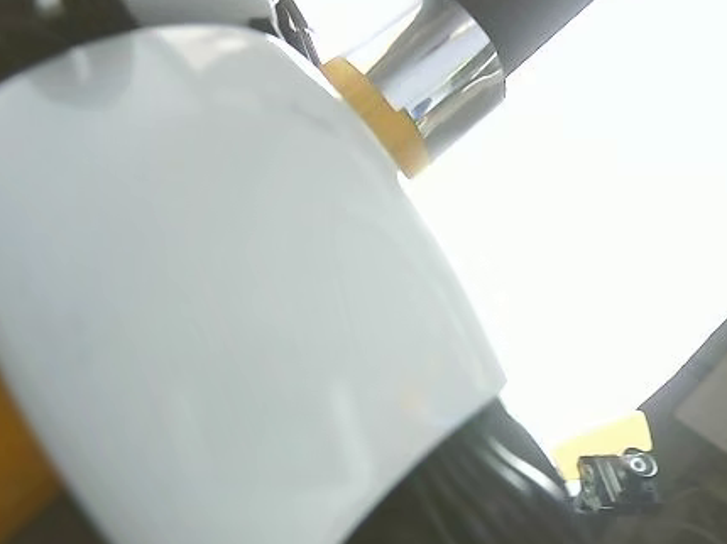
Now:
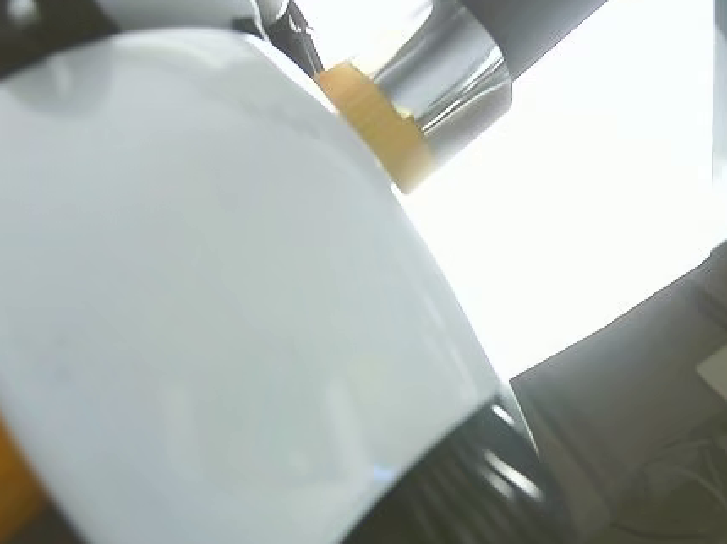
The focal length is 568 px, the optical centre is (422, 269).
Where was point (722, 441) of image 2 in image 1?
[708, 483]
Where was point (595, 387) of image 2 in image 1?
hidden
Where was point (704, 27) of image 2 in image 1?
out of view
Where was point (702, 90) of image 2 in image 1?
out of view
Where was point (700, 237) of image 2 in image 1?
out of view
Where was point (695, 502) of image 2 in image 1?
out of view
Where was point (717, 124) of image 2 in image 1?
out of view
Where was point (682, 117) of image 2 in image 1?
out of view
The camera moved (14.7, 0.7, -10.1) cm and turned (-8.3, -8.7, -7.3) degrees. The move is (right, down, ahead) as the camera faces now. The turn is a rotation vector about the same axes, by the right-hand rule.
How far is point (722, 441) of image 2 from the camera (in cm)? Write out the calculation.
Same point in image 1: (708, 483)
Lens distortion: too large to triangulate
Depth ≈ 207.7 cm
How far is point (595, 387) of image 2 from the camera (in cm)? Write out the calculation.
Same point in image 1: hidden, so can't triangulate
Depth ≈ 215.5 cm
